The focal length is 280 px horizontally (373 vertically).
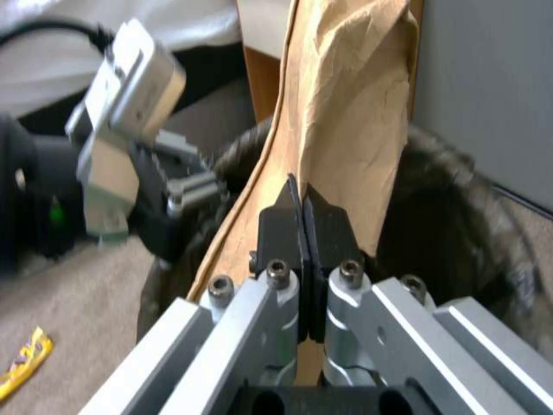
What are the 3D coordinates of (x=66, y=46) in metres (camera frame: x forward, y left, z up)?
(0.649, 0.491, 0.284)

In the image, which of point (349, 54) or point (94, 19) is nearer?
point (349, 54)

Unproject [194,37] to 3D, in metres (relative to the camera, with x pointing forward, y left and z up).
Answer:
(0.795, 0.233, 0.366)

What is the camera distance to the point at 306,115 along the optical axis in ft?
0.46

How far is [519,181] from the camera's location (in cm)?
63.6

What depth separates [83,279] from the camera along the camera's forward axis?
2.708 ft

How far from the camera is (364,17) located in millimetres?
134

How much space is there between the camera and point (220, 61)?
0.89m

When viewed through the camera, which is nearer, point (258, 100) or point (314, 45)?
point (314, 45)

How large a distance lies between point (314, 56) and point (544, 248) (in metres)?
0.70

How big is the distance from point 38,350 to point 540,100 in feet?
3.95

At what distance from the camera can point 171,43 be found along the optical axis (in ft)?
2.53

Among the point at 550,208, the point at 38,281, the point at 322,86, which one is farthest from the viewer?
the point at 38,281

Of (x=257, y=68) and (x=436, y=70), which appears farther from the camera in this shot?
(x=257, y=68)

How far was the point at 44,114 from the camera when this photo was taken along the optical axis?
0.68 metres

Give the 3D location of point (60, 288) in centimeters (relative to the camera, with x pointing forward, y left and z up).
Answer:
(82.1, 63.6, -17.7)

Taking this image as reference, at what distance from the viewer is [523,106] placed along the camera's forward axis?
57.7 centimetres

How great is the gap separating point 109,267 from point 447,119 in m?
1.00

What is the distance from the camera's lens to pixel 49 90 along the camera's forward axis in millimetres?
662

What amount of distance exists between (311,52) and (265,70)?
2.697ft

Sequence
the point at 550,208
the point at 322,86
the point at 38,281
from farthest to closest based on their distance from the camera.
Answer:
the point at 38,281 > the point at 550,208 > the point at 322,86

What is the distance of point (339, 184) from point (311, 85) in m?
0.04

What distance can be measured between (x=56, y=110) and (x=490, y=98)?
1.03 meters
